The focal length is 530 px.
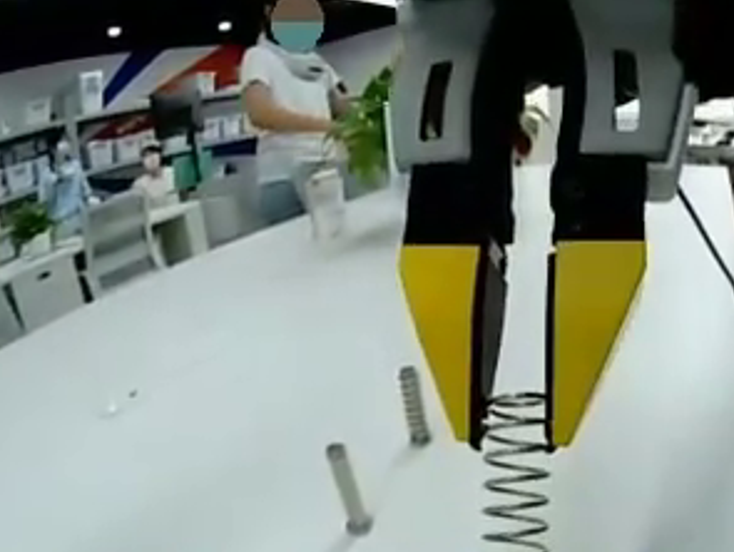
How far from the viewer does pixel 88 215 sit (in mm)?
2675

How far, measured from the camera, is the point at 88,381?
0.62 metres

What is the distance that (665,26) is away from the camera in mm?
115

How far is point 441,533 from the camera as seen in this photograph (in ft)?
0.89

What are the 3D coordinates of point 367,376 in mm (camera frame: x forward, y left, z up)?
(483, 2, -92)

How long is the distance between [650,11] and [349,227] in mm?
1152

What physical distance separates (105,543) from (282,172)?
1581mm

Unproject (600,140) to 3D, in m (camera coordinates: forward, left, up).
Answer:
(0.115, -0.054, 0.034)

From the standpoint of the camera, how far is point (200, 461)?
396mm

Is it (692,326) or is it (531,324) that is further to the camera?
(531,324)

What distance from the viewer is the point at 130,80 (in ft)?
17.79

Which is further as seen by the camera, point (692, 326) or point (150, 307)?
point (150, 307)

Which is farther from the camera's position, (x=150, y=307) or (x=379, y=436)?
(x=150, y=307)

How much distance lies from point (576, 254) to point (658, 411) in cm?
28.8

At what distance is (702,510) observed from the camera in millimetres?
224

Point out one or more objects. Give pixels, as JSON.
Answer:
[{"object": "spring", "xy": [513, 498]}, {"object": "counter", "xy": [38, 528]}]

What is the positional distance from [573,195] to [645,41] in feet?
0.17

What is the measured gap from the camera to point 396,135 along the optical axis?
0.14 metres
